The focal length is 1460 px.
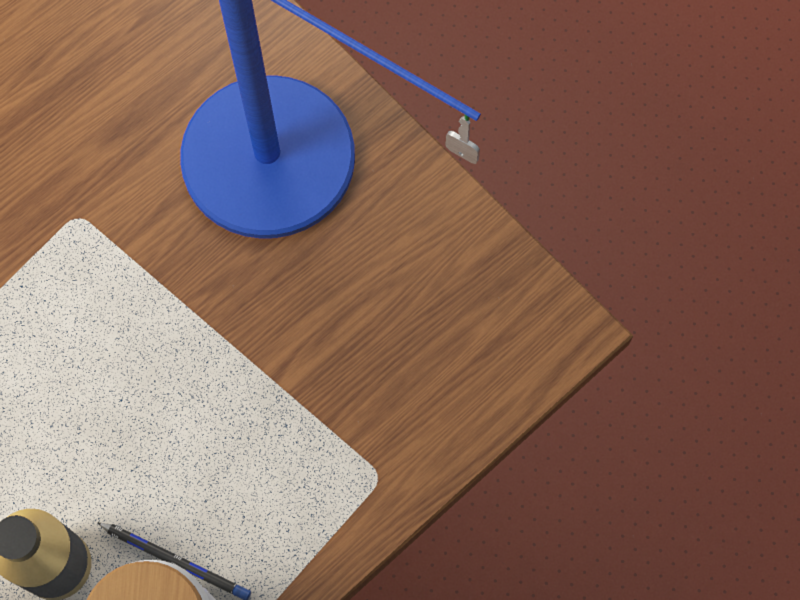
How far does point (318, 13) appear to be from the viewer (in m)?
2.05

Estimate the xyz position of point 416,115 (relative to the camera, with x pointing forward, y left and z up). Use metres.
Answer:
(2.002, -0.023, 0.253)

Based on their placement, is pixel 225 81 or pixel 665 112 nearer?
pixel 225 81

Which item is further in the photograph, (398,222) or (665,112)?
(665,112)

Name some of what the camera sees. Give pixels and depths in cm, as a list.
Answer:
- bottle (43, 555): 100.9 cm
- pen (177, 560): 110.4 cm

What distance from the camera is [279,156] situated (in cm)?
120.5

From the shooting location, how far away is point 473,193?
1209mm

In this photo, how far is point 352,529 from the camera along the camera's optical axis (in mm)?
1120

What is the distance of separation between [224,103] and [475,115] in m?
0.37

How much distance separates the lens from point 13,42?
4.114ft

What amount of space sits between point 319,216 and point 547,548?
770 millimetres

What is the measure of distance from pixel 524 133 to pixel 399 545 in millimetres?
985

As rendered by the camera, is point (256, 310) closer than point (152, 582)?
No

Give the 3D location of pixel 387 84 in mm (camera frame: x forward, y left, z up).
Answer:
(2017, 17, 298)

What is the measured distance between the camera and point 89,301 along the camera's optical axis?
1179 millimetres

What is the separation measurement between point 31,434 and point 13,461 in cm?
2.5

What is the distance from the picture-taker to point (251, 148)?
1.21 metres

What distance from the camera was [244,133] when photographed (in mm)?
1211
